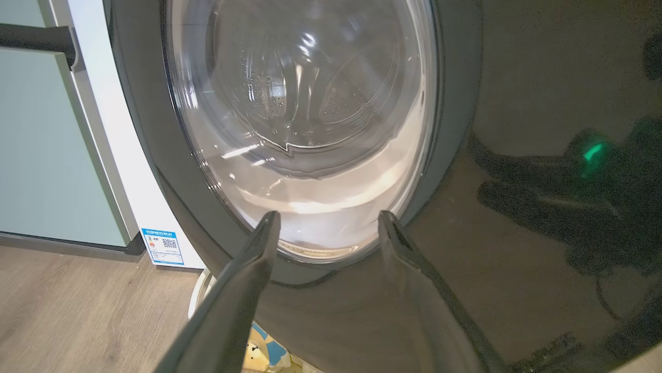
Measured in 3D, the distance from the point at column 68, row 274 to the point at column 48, row 161 is 321 mm.
Checking the point at column 48, row 161 against the point at column 102, row 284, the one with less depth is the point at column 48, row 161.
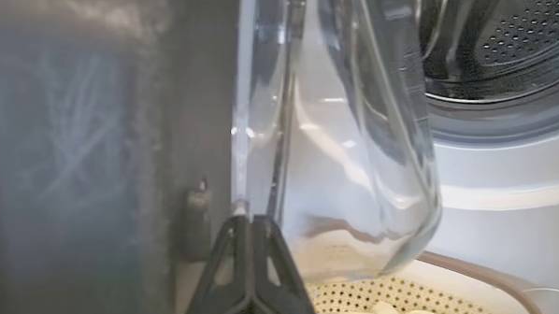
Measured in 3D, the distance from the point at column 508, row 303 to the point at column 554, row 103 is 252 mm.
Checking the point at column 554, row 103 against the point at column 533, row 281, the one with less depth is the point at column 554, row 103.
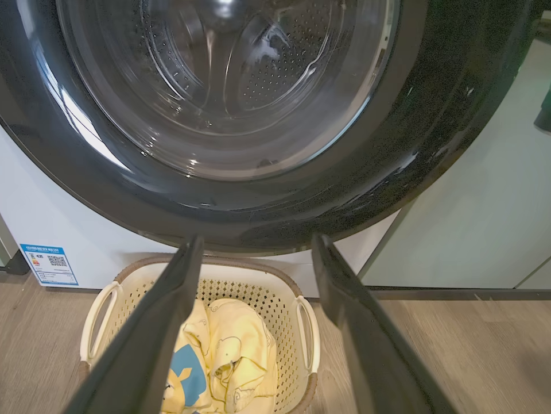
Measured in 3D, the distance from the point at column 14, row 202 to the point at column 55, row 217 is 56 mm.
Checking the point at column 21, row 279 against the point at column 55, row 217, the one with less depth is the point at column 55, row 217.
